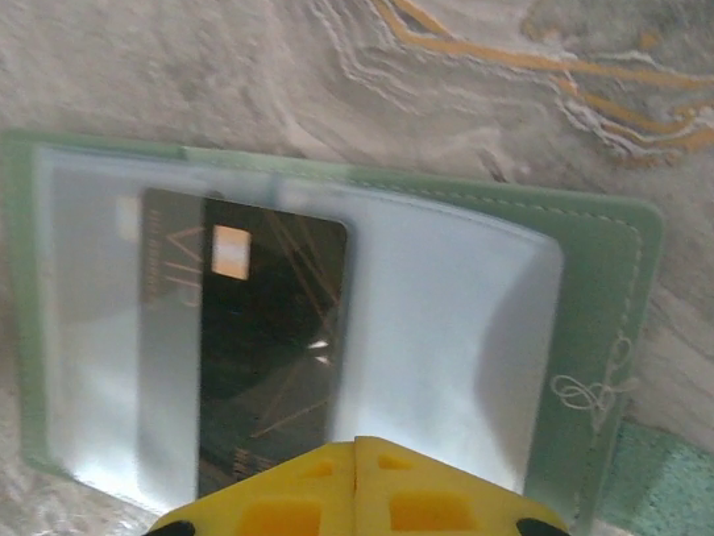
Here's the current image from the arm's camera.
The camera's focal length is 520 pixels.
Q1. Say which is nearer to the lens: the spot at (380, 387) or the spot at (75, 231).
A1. spot at (380, 387)

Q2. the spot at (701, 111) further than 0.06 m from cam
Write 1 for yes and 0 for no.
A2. 1

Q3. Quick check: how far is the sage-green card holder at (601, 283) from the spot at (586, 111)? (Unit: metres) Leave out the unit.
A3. 0.031

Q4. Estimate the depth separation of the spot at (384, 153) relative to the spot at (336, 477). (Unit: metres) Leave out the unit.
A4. 0.031

